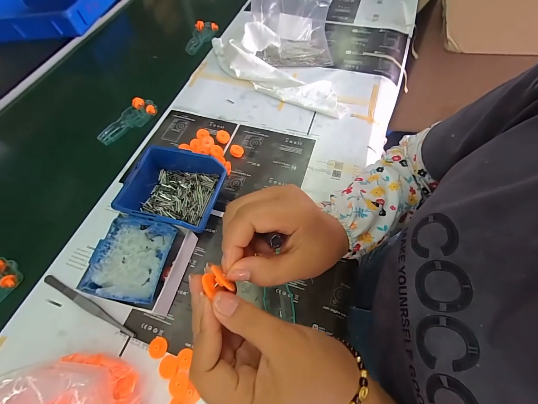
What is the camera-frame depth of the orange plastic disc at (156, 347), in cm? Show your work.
Edges: (157, 336), (157, 359)
Real size parallel to the image plane ≈ 2.7 cm
Size in pixels = 359 - 336 = 23 px
Focal length ≈ 250 px
Distance = focal length × real size / size in pixels = 250 × 2.7 / 23 = 29.3 cm
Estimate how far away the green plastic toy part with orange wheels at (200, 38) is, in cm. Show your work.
Edges: (212, 22), (189, 55)
Real size parallel to the image plane ≈ 10.1 cm
Size in pixels = √((212 - 189)² + (55 - 22)²) = 40 px
Distance = focal length × real size / size in pixels = 250 × 10.1 / 40 = 63.1 cm
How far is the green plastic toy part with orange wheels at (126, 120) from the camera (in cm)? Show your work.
Edges: (103, 144), (150, 100)
Real size parallel to the image plane ≈ 12.8 cm
Size in pixels = √((150 - 103)² + (144 - 100)²) = 64 px
Distance = focal length × real size / size in pixels = 250 × 12.8 / 64 = 50.0 cm
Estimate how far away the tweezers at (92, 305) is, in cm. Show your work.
Edges: (44, 278), (134, 334)
Real size parallel to the image plane ≈ 13.5 cm
Size in pixels = √((134 - 44)² + (334 - 278)²) = 106 px
Distance = focal length × real size / size in pixels = 250 × 13.5 / 106 = 31.8 cm
